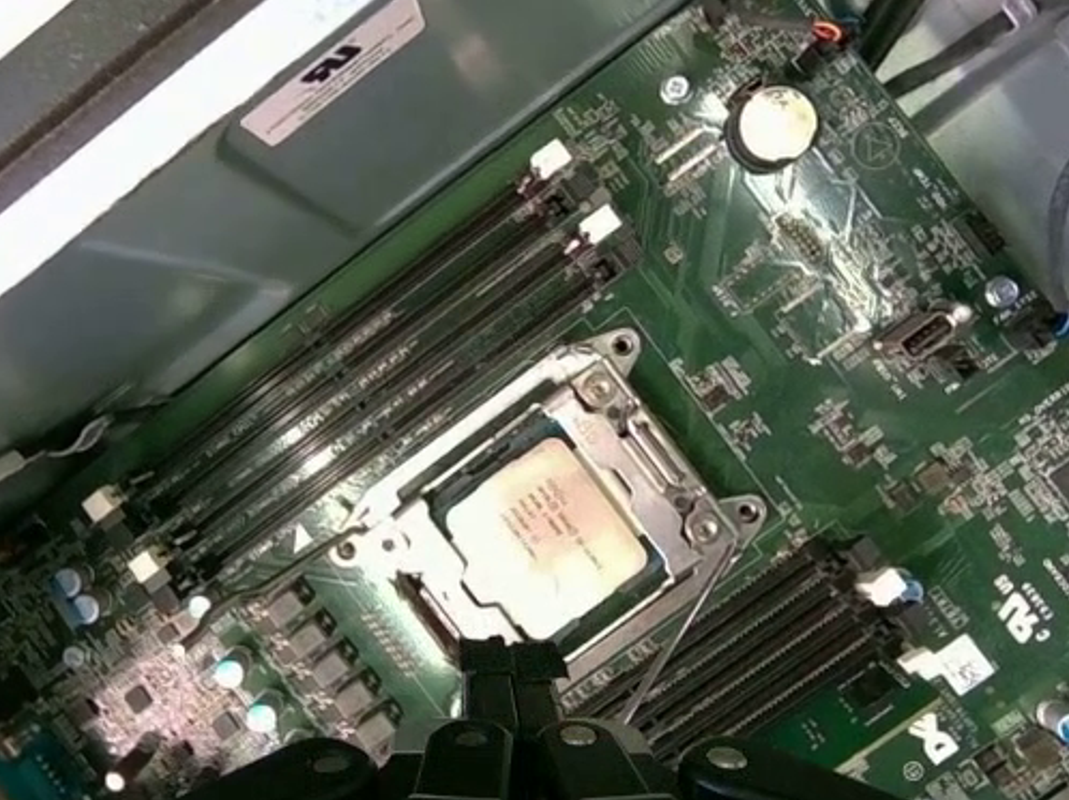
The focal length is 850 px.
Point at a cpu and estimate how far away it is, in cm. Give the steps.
Location: (548, 526)
Opposite edges: (487, 477), (591, 608)
Apparent span = sqrt((591 - 487)**2 + (608 - 477)**2) = 167 px
True span ~ 4.4 cm
Depth = focal length * true span / apparent span = 850 * 4.4 / 167 = 22.4 cm
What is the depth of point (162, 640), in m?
0.24
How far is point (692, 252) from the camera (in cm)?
22.7
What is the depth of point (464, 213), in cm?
23.0
